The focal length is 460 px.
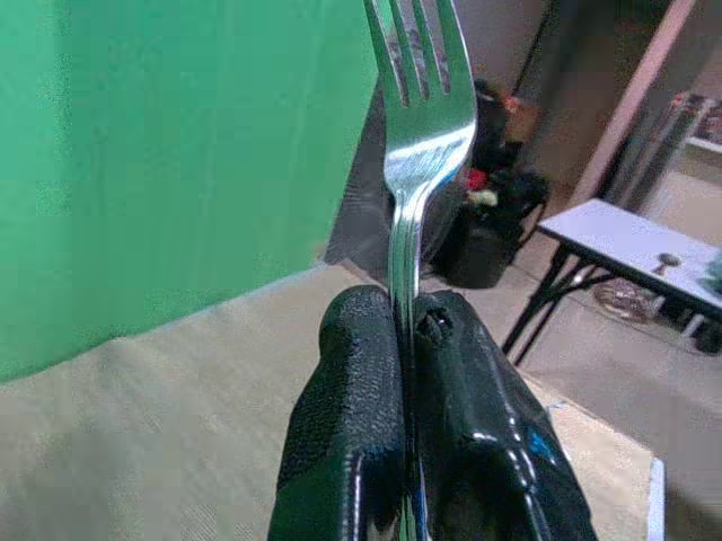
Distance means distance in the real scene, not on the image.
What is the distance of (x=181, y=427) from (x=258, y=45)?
0.23m

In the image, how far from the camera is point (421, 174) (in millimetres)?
108

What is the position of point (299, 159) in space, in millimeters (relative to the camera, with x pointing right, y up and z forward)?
(-50, 86, 356)

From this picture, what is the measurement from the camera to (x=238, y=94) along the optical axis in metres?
0.28

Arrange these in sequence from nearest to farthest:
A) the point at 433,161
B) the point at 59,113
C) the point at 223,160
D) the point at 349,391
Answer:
1. the point at 349,391
2. the point at 433,161
3. the point at 59,113
4. the point at 223,160

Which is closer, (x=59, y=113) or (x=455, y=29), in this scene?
(x=455, y=29)

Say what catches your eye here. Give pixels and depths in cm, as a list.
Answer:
- fork (414, 135): 11.3 cm

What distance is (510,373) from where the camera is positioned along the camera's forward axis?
0.227 feet

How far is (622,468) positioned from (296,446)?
1.251 feet

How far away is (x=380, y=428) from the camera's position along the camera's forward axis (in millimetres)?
60

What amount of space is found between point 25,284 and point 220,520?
0.503ft

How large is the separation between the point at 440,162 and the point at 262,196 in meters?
0.25

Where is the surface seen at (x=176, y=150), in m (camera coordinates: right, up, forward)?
(-0.107, 0.068, 0.262)

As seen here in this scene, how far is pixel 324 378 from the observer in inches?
2.71

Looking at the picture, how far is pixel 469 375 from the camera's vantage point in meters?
0.07

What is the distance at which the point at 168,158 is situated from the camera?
26.0cm

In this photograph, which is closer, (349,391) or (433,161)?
(349,391)

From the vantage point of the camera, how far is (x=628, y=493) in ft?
1.09
